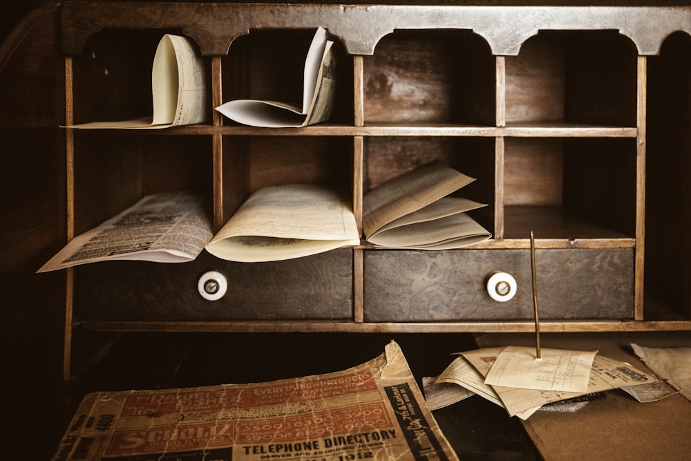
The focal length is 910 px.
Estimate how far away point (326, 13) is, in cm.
68.7
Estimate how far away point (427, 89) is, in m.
0.857
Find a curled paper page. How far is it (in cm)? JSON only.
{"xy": [171, 89], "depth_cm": 68.1}
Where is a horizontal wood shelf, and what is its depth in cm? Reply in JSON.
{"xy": [412, 132], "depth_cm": 69.2}
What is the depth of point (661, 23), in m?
0.689
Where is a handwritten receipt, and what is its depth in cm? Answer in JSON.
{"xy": [542, 369], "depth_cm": 64.0}
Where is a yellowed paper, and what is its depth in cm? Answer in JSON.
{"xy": [540, 398], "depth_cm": 60.7}
